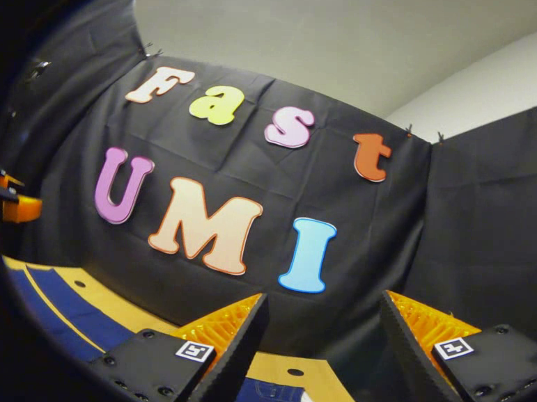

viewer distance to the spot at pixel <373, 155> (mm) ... 900
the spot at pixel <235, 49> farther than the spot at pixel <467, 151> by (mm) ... 1227
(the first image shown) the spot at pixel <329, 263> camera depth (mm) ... 767
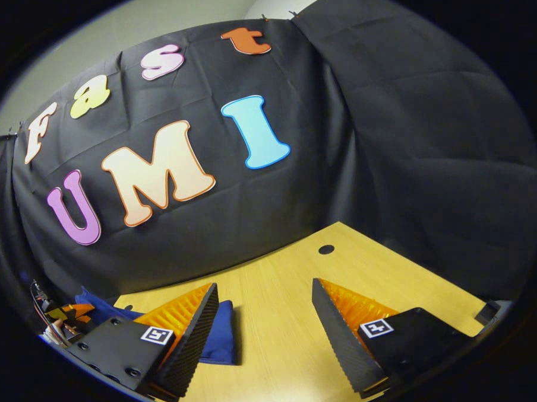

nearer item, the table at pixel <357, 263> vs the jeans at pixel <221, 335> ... jeans
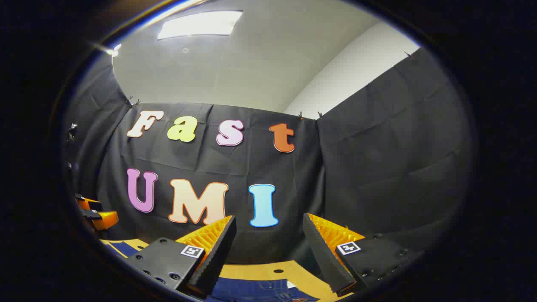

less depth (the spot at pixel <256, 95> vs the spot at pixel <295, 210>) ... spot at pixel <295, 210>
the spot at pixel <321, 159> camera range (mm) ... 1051
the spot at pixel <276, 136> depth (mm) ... 1005
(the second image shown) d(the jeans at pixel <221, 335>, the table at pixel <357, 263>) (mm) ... 425
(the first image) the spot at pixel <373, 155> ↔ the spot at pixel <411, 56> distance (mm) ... 1562
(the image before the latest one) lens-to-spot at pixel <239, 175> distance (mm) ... 642
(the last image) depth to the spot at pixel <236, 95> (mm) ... 2298
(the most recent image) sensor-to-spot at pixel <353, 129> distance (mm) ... 835
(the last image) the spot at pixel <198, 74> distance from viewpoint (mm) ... 1689
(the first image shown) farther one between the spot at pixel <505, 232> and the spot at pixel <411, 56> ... spot at pixel <411, 56>
